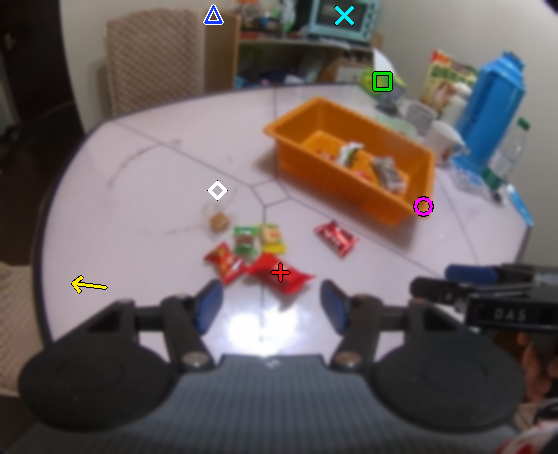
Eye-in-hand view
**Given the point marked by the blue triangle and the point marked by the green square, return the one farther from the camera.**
The point marked by the blue triangle.

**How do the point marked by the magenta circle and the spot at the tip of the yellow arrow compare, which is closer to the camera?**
The spot at the tip of the yellow arrow.

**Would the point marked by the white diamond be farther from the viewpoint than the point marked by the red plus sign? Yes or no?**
Yes.

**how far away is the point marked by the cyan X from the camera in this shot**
About 104.5 cm.

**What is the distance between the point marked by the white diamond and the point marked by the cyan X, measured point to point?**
About 133.8 cm.

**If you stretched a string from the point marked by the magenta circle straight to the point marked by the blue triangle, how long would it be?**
About 123.5 cm.

